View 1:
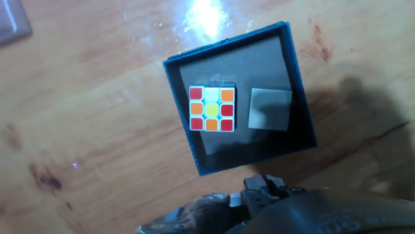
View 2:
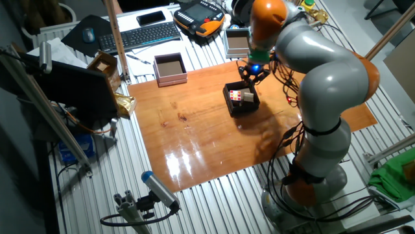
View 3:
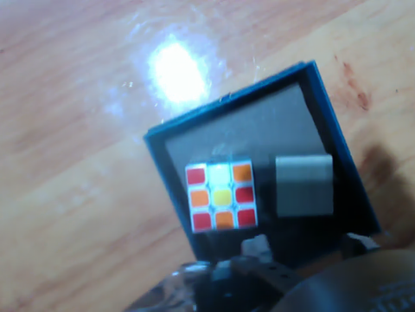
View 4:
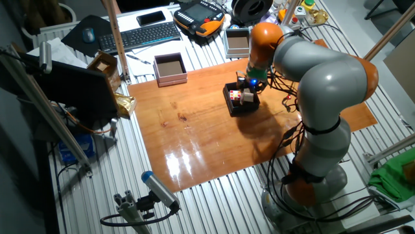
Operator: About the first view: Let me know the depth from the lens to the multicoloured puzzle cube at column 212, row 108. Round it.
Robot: 36cm, roughly.
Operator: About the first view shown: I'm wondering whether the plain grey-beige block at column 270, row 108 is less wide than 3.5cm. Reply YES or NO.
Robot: NO
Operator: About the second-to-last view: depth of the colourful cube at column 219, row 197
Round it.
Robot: Estimated at 32cm.
